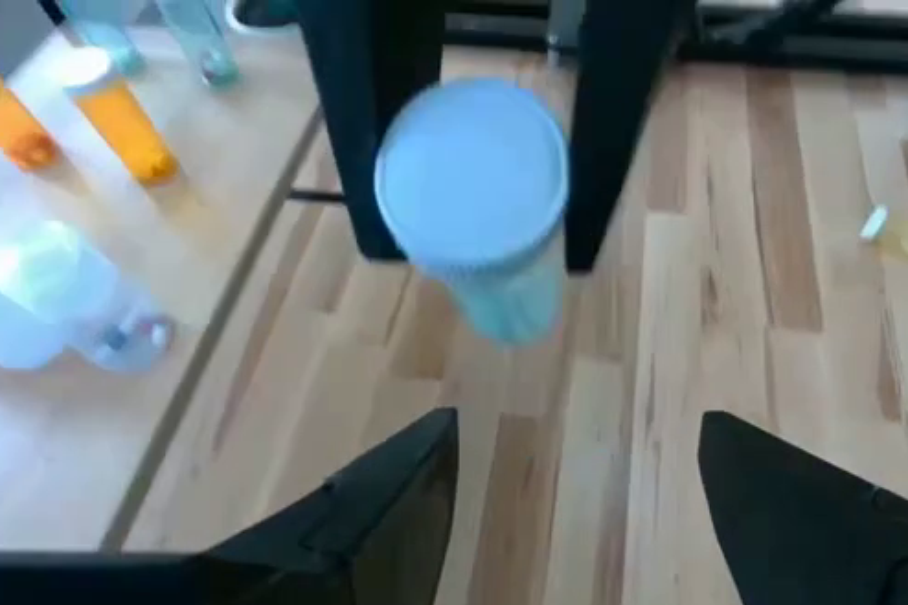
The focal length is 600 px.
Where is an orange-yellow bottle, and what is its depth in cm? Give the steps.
Pixel: (94, 83)
Edge pixels: (96, 130), (137, 102)
Span in the image = sqrt((137 - 96)^2 + (130 - 102)^2) = 50 px
Physical span: about 2.3 cm
Distance from the camera = focal length * physical span / span in the image = 600 * 2.3 / 50 = 27.6 cm
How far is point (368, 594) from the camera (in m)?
0.062
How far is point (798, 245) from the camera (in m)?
0.468
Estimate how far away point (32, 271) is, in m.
0.214
